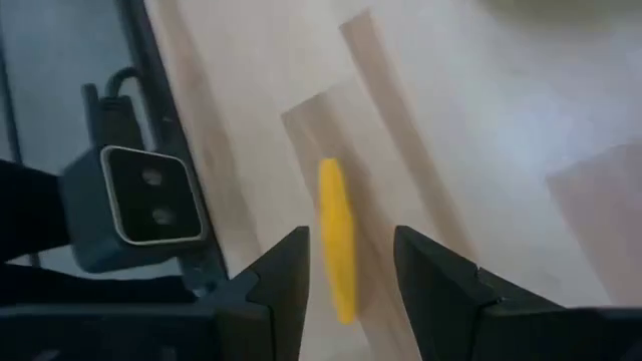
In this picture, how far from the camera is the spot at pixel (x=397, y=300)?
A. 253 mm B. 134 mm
B. 134 mm

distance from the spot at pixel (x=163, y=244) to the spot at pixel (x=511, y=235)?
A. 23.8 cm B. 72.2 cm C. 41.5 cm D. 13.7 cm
D. 13.7 cm

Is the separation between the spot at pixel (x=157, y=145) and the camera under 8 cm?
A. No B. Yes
A. No

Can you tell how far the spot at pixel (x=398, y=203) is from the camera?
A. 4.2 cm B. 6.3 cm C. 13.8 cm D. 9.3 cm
C. 13.8 cm

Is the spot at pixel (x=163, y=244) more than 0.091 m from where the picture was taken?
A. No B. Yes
B. Yes

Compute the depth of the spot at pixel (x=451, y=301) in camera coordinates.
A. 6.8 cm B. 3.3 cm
A. 6.8 cm

